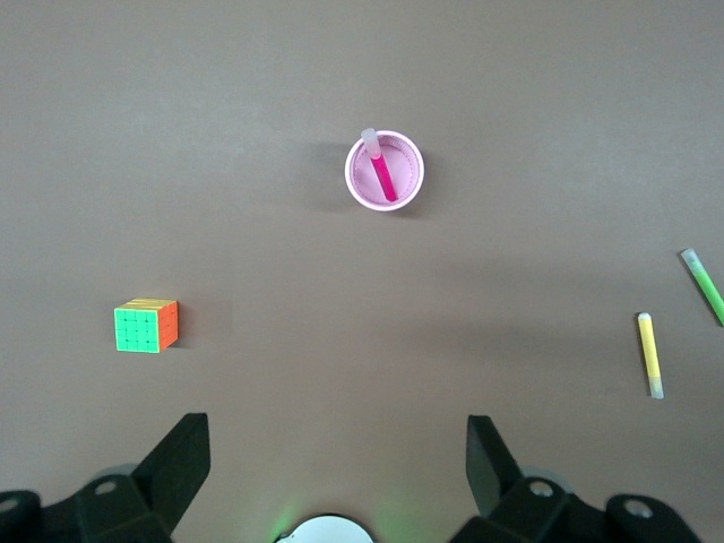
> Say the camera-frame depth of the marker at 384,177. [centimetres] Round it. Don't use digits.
fifty-four centimetres
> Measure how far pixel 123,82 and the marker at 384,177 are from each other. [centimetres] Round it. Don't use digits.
thirty-seven centimetres
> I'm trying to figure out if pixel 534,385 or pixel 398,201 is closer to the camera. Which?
pixel 398,201
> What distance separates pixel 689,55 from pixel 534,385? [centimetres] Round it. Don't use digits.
forty-seven centimetres
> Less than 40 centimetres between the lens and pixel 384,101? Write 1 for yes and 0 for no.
0
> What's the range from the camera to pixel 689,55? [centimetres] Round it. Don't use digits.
fifty-five centimetres
